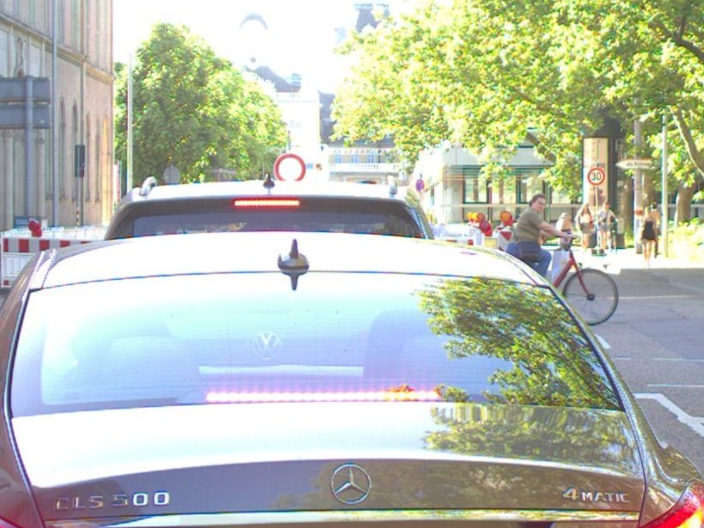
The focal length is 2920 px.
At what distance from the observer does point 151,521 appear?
18.7ft

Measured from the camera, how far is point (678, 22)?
6904cm

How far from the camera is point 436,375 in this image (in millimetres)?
6752

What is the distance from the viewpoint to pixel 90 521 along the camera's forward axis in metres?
5.75
